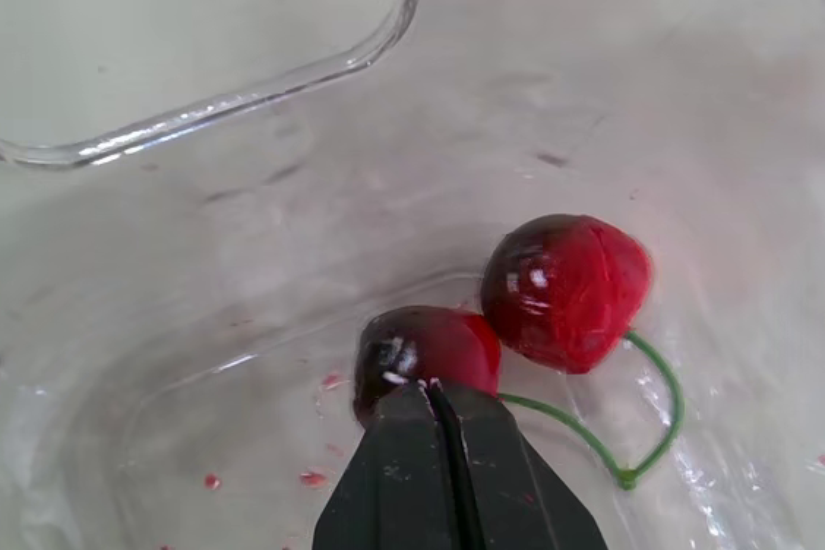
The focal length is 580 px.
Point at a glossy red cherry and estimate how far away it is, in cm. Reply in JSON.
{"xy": [569, 278], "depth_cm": 11.0}
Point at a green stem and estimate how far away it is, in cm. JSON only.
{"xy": [628, 476], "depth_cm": 12.8}
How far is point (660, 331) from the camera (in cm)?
13.2
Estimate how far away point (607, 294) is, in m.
0.11
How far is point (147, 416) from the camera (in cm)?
12.7
